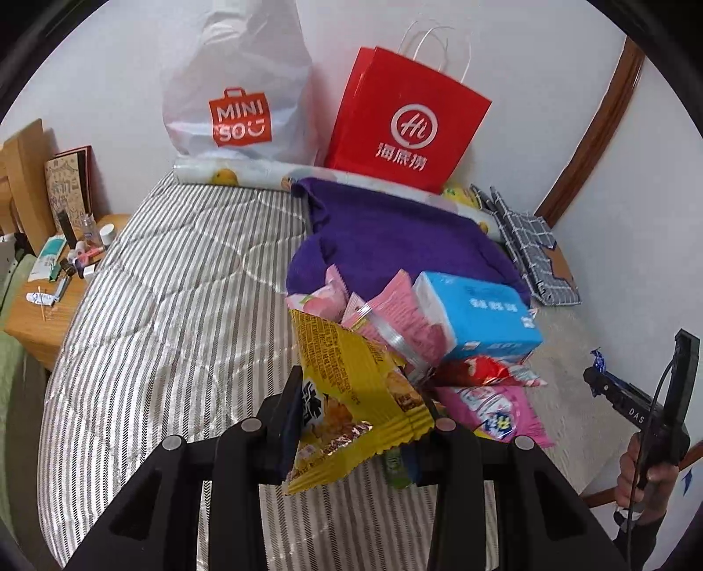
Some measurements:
Q1. Depth-wise, which is further back, point (477, 186) or the red packet @ (475, 369)? Answer "null" if you can't see it.
A1. Point (477, 186)

Q2. Locate a yellow snack packet and estimate the distance from the camera (m). Answer "null" if you can't see it.
A2. (352, 387), 0.085 m

Q3. Locate a red paper bag with one point. Answer "null" if you can't see it.
A3. (409, 114)

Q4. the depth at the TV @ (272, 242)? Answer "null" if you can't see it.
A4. null

Q5. For this image, determine the depth of the purple towel @ (396, 237). Answer "null" if you can't see it.
A5. 0.386 m

